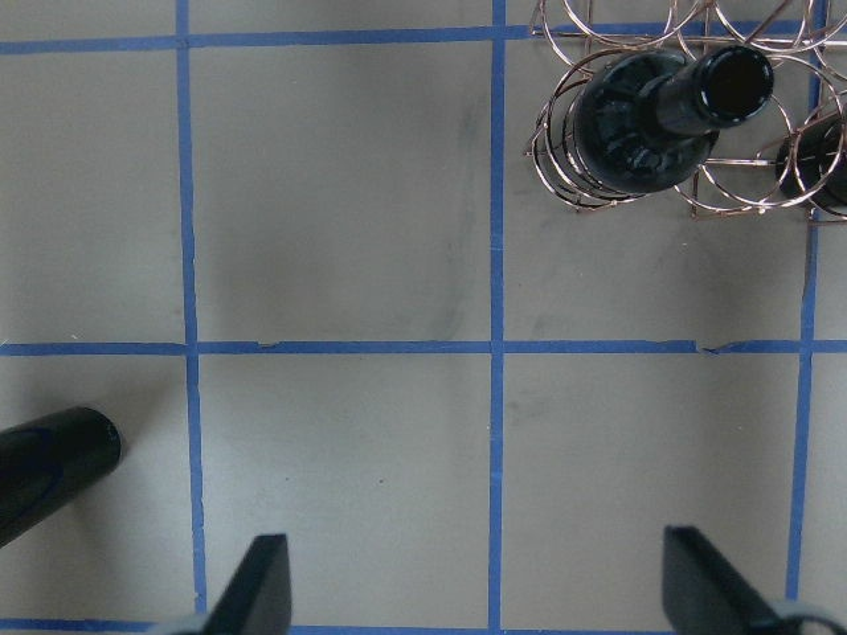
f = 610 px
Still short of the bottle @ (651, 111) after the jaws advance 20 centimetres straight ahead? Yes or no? No
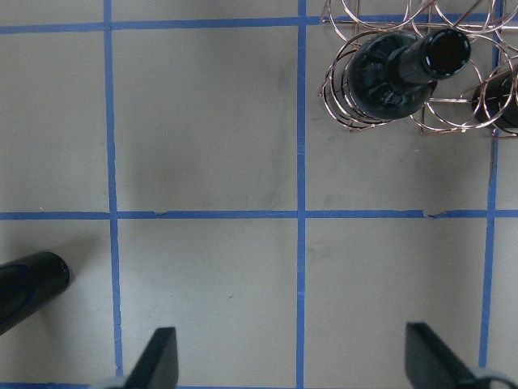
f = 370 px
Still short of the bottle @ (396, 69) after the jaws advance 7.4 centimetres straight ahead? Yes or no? Yes
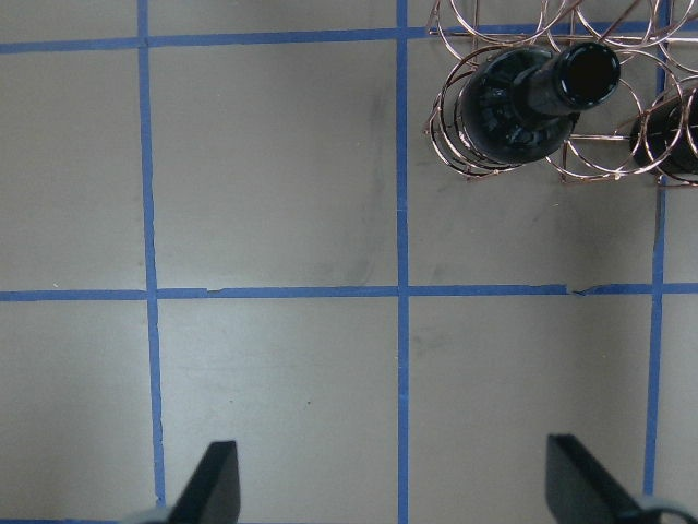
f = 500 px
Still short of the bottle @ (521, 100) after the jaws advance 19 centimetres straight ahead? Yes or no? No
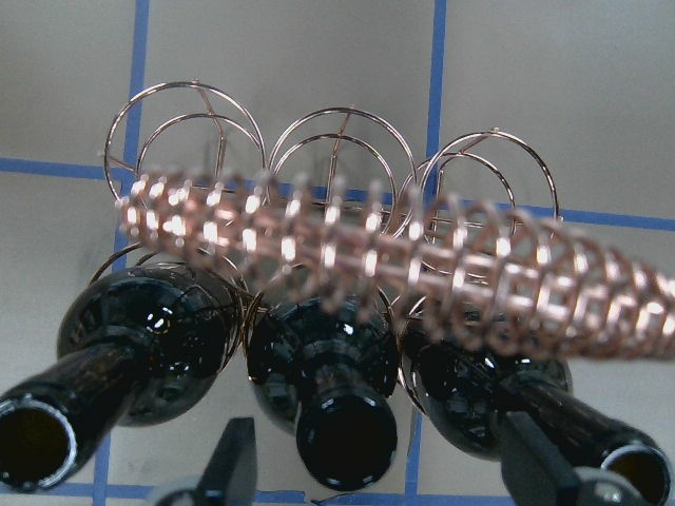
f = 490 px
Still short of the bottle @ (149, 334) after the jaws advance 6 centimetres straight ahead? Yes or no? No
